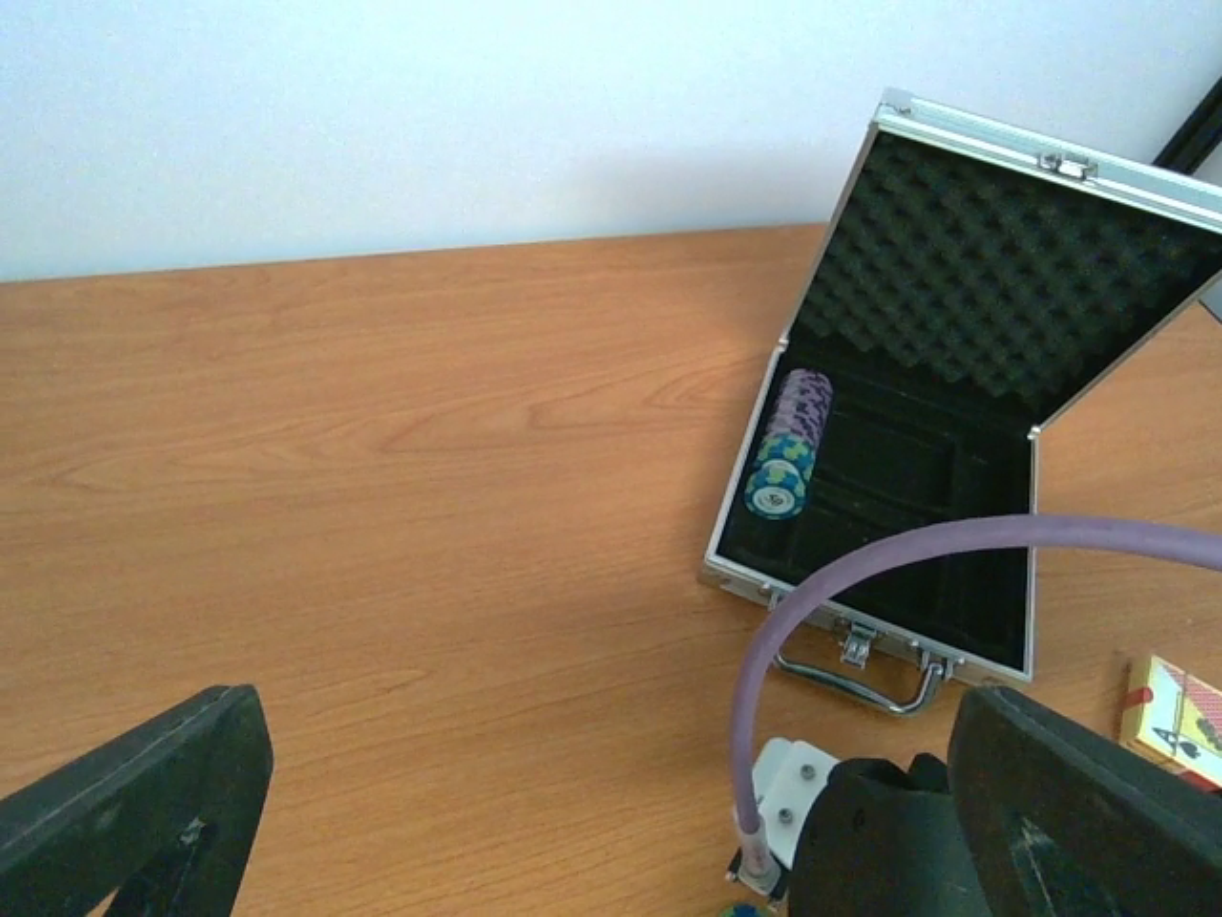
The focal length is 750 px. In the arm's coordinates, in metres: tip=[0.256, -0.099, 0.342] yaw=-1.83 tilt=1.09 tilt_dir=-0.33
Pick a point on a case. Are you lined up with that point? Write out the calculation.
Case: at (869, 631)
Going straight down, the gripper lands: below the image
Error right in the image ≈ 0.198 m
Error up in the image ≈ 0.160 m
Image right, in the arm's axes = (cos(yaw), sin(yaw)) = (cos(-1.83), sin(-1.83)) = (-0.256, -0.967)
Image up, in the arm's axes = (-sin(yaw), cos(yaw)) = (0.967, -0.256)
Move = error right * image right + error up * image up = 0.198 * (-0.256, -0.967) + 0.160 * (0.967, -0.256) = (0.104, -0.232) m
Target = tip + move = (0.256, -0.099) + (0.104, -0.232) = (0.360, -0.331) m
Length of the move = sqrt(0.104^2 + (-0.232)^2) = 0.254 m
Lined up (within 0.02 m)? 0.254 >= 0.02, so no
